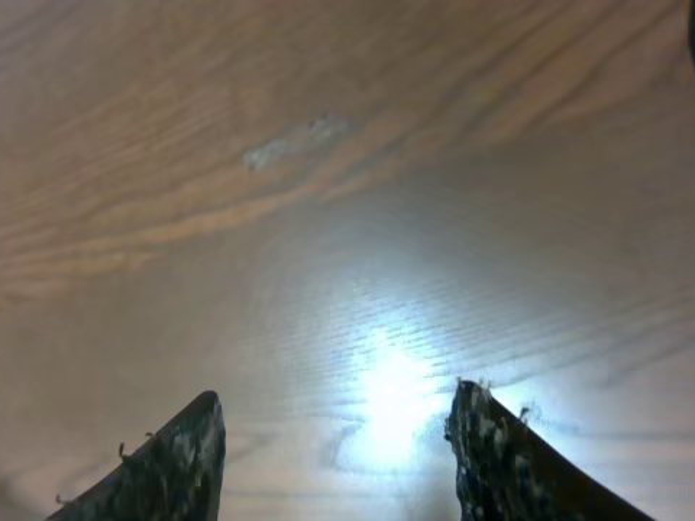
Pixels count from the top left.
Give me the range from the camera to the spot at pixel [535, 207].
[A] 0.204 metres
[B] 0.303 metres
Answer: B
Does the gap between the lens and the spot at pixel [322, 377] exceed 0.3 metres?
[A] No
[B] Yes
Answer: B
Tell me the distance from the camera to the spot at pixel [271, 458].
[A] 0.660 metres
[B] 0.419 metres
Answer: B
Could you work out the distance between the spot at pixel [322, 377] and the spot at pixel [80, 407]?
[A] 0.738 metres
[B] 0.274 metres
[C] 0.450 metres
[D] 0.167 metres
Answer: B
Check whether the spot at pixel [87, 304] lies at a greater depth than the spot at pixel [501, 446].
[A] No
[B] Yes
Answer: B
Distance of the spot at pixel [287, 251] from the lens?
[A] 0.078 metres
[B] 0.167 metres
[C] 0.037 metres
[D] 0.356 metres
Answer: D
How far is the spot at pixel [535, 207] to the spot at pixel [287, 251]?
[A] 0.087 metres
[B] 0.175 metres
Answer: B
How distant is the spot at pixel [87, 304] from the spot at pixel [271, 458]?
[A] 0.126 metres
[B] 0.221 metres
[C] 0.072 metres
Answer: B
